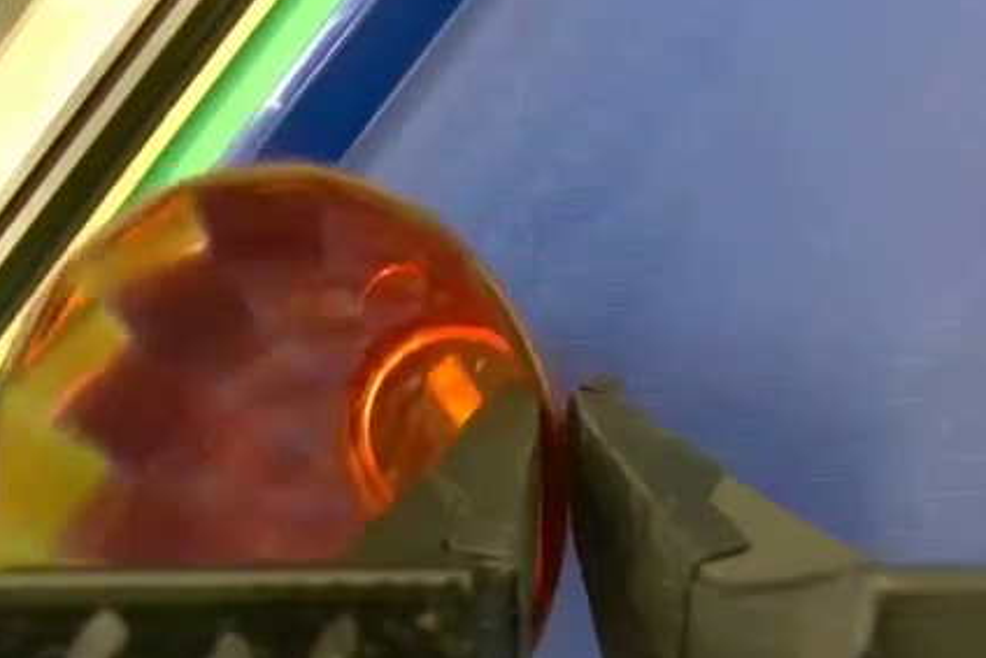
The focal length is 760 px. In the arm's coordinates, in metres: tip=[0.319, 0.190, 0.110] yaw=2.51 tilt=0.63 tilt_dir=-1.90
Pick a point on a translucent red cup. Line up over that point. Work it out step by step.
Translucent red cup: at (270, 375)
Going straight down, the gripper lands at: (602, 434)
Offset right in the image ≈ -0.046 m
Offset up in the image ≈ 0.006 m
Image right, in the arm's axes = (cos(yaw), sin(yaw)) = (cos(2.51), sin(2.51)) = (-0.807, 0.590)
Image up, in the arm's axes = (-sin(yaw), cos(yaw)) = (-0.590, -0.807)
Move = offset right × image right + offset up × image up = -0.046 × (-0.807, 0.590) + 0.006 × (-0.590, -0.807) = (0.034, -0.032) m
New position = tip + move = (0.319, 0.190) + (0.034, -0.032) = (0.353, 0.158) m
Distance to move = √(0.034² + (-0.032)²) = 0.047 m
Already lined up (within 0.02 m)? 0.047 ≥ 0.02, so no
